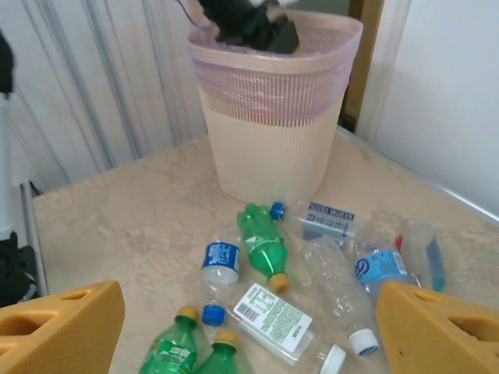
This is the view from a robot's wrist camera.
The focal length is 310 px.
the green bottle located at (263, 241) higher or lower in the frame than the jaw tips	Higher.
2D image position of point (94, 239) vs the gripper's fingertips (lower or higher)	Higher.
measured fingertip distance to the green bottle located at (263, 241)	38cm.
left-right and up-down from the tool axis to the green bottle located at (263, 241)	Right by 2cm and down by 22cm.
